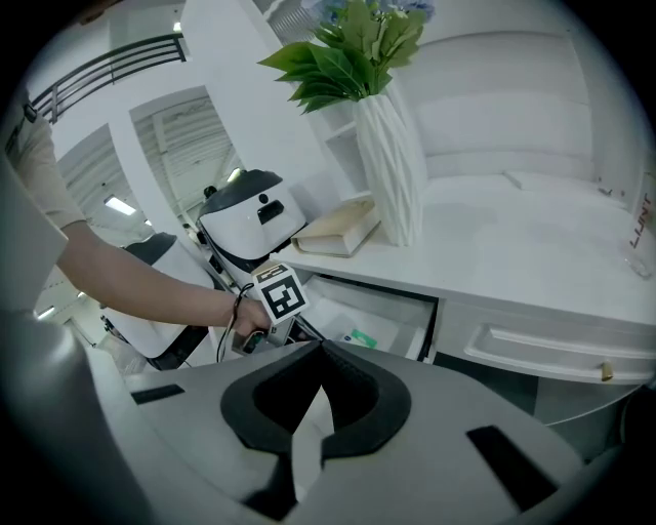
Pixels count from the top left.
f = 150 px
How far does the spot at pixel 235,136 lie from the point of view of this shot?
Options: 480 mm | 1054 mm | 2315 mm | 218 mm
1054 mm
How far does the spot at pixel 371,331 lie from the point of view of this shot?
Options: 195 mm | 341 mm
341 mm
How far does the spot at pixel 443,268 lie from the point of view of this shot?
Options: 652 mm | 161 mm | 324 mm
161 mm
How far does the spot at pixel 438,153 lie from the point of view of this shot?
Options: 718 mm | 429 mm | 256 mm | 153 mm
429 mm
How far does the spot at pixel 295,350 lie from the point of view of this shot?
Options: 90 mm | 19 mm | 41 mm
90 mm
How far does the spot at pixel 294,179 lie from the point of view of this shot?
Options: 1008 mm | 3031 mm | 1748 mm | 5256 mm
1008 mm
